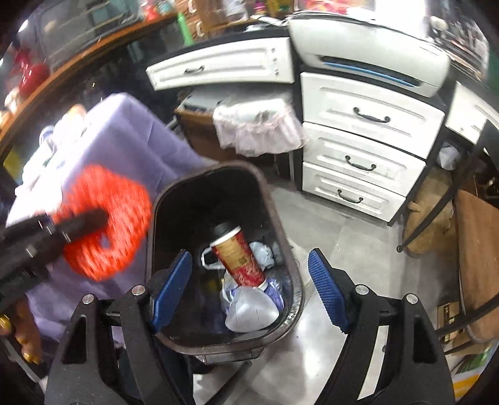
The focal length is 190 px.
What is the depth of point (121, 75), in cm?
111.6
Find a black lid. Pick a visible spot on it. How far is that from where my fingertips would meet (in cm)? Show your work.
Where the fingertips would meet: pixel (251, 254), depth ≈ 12.9 cm
Black lid: pixel (225, 229), depth ≈ 40.2 cm
Ahead = object depth - fingertip depth = 40.2 - 12.9 = 27.3 cm
Right of the fingertips ≈ -5.3 cm
Down from the fingertips ≈ 2.2 cm
Total distance = √(ahead² + right² + down²) = √(27.3² + (-5.3)² + 2.2²) = 27.9 cm
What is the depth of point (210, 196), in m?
0.39
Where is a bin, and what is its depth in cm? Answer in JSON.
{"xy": [281, 231], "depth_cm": 24.6}
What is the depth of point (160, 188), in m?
0.36
